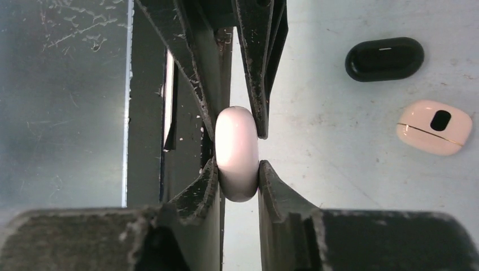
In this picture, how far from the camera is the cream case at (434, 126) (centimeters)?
21.2 cm.
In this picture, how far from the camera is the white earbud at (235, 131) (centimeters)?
12.4 cm.
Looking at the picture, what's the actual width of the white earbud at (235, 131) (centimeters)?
2.2 cm.
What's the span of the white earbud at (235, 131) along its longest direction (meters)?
0.050 m.
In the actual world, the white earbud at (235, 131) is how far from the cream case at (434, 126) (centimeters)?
19.4 cm.
